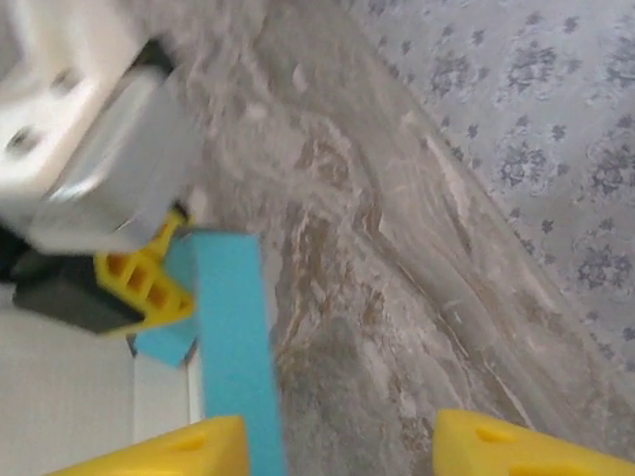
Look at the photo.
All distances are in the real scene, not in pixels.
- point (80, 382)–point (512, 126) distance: 16.0 inches.
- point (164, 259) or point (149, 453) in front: Point (149, 453).
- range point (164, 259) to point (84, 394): 4.3 inches.
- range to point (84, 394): 10.7 inches.
